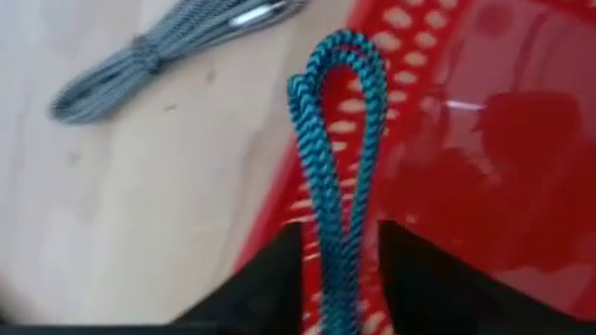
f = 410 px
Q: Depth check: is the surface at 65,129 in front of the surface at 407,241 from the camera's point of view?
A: no
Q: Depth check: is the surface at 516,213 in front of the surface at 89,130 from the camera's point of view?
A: yes
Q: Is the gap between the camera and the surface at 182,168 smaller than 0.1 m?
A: no
